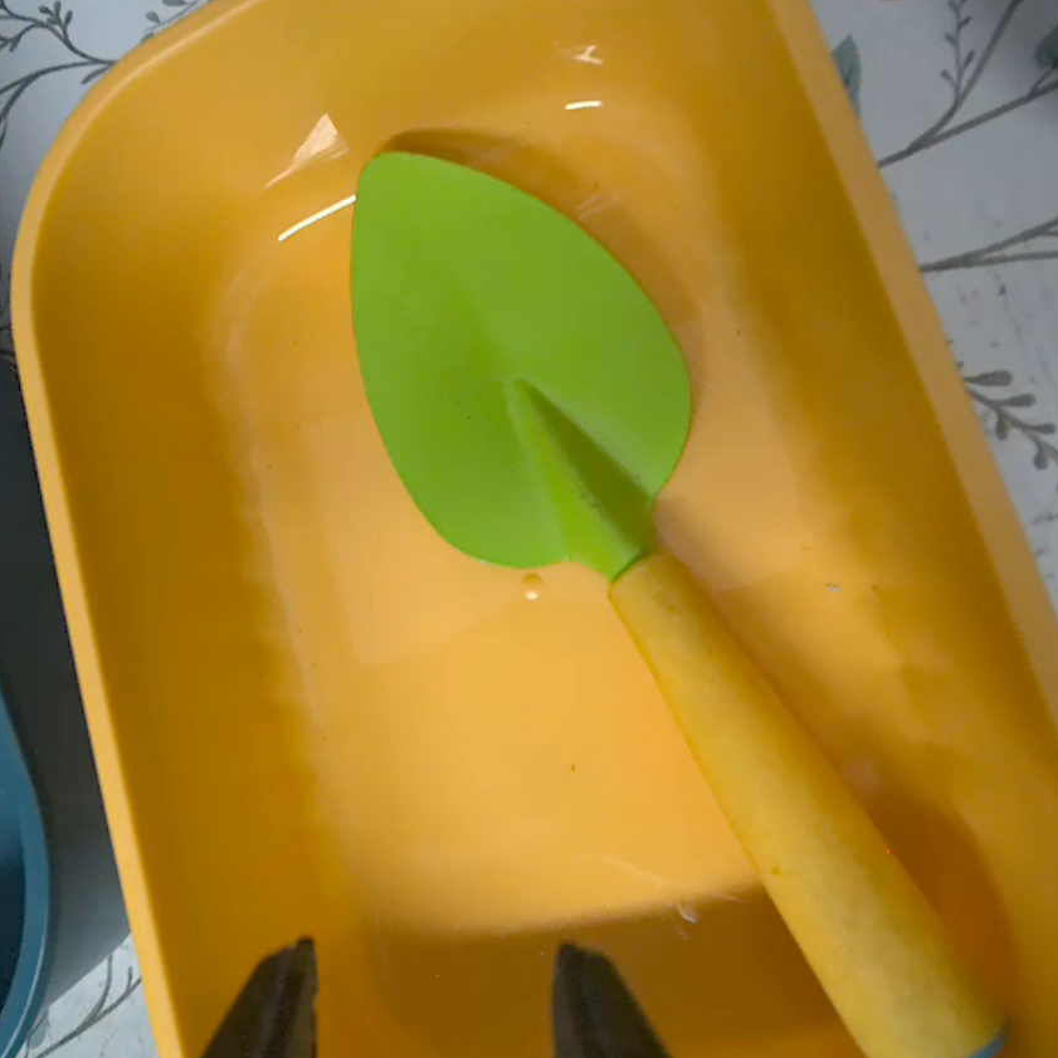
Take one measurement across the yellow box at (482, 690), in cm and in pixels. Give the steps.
True size ≈ 16.3 cm
Edges: (111, 829), (1007, 495)
Size in pixels = √((1007 − 111)² + (829 − 495)²) = 956 px
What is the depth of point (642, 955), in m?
0.194
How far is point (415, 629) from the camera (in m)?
0.215
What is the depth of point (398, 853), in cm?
21.1
